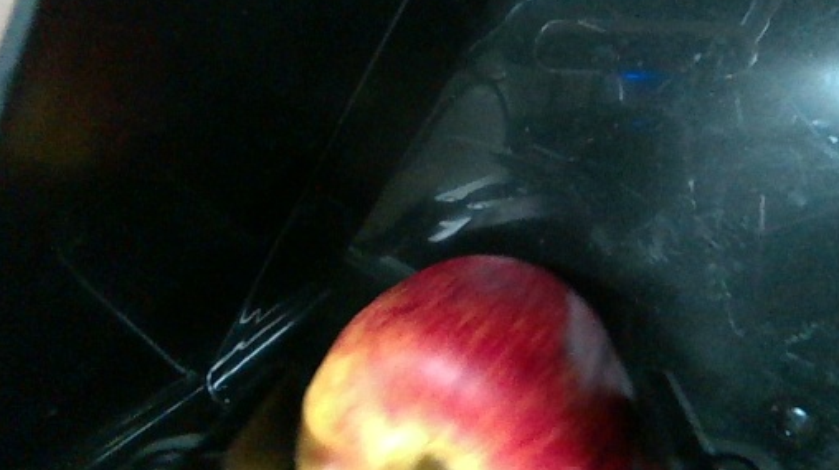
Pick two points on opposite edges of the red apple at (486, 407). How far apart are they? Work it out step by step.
Real size ≈ 6.7 cm
Endpoints: (303, 407), (625, 407)
Size in the image = 625 − 303 = 322 px
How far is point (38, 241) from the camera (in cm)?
10.4
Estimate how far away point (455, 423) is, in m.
0.12
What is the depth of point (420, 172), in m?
0.18
